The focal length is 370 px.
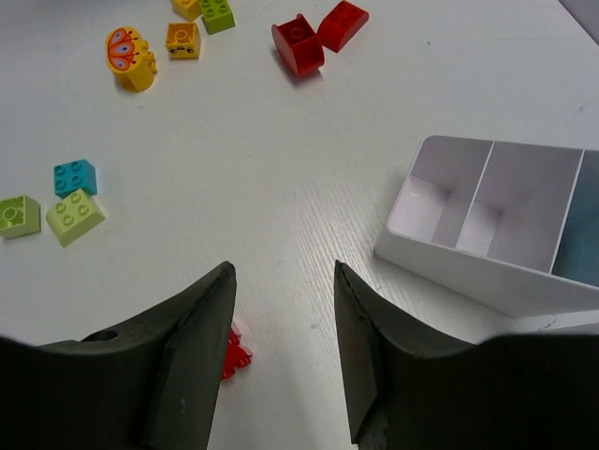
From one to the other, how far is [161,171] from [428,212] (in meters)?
0.27

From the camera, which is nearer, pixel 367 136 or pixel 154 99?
pixel 367 136

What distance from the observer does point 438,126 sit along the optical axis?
1.245 ft

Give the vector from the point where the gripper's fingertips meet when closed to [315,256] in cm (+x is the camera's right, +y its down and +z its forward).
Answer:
(2.1, 0.7, 19.2)

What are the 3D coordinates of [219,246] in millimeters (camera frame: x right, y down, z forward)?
(-76, 15, 347)

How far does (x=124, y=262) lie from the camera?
346 millimetres

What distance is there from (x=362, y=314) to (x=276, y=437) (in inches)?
9.90

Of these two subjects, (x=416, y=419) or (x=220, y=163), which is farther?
(x=220, y=163)

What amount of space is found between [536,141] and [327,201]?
0.22m

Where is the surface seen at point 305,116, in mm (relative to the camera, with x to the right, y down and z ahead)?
(6, -121, 389)

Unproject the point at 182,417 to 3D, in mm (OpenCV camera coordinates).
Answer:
(-27, 43, 84)

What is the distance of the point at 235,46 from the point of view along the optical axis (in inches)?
16.66

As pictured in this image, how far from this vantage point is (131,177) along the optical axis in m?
0.37

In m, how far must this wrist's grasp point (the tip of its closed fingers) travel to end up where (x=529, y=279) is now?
0.17

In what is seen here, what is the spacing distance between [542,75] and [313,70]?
0.819 ft

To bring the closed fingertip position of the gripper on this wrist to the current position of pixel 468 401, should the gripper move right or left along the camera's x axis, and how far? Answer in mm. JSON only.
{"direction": "right", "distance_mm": 25}

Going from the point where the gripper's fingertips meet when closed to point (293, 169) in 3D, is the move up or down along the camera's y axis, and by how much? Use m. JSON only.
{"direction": "up", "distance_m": 0.078}

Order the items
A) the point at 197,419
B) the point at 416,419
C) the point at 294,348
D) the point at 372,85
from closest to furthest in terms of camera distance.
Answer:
the point at 416,419, the point at 197,419, the point at 294,348, the point at 372,85

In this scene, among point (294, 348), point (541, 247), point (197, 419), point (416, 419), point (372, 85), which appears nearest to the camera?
point (416, 419)

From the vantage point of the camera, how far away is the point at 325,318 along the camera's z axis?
323 mm

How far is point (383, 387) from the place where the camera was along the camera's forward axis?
0.07 metres

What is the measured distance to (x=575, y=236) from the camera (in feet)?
0.97

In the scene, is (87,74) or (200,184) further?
(87,74)

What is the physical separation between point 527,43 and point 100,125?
0.48m

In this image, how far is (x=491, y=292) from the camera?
11.16 inches

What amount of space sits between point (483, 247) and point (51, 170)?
1.435 feet

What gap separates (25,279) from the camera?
344mm
